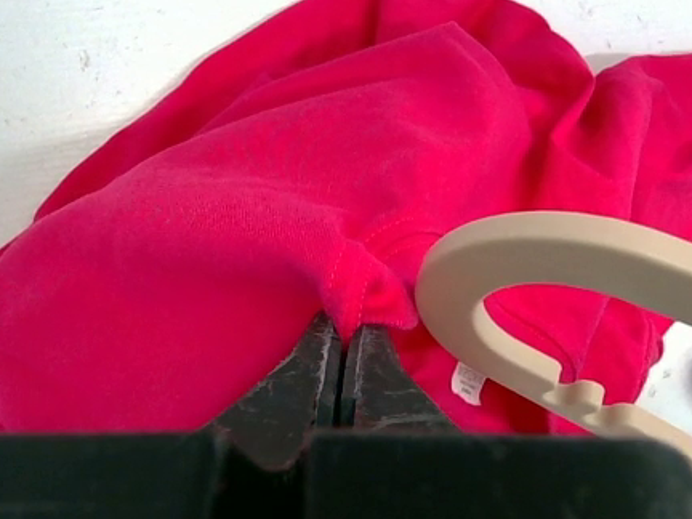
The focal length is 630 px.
- the spot at x=306, y=162 camera distance: 23.5 cm
- the spot at x=185, y=0 camera distance: 29.2 cm
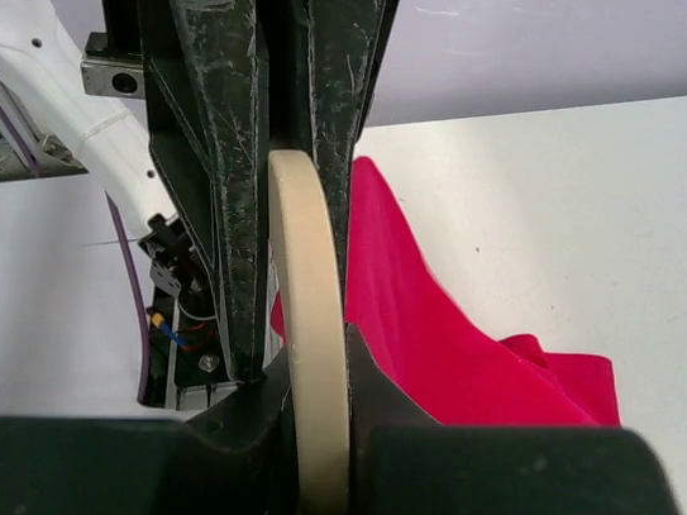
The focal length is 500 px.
- the spot at x=656, y=268 camera distance: 55.4 cm
- the spot at x=580, y=327 camera distance: 51.0 cm
